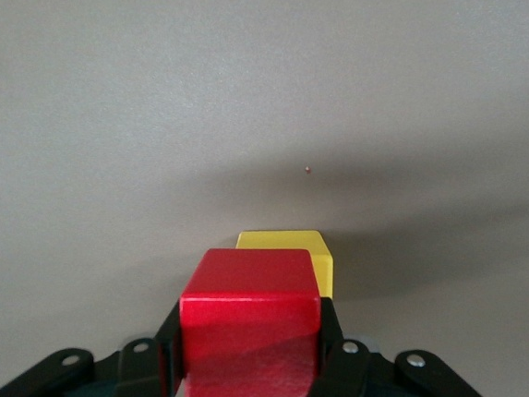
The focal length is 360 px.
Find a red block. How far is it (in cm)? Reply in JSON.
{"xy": [250, 319], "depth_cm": 12.6}
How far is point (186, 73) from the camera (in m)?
0.21
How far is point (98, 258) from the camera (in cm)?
22.0
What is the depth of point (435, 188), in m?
0.22
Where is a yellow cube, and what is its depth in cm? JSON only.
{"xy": [309, 240], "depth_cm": 20.7}
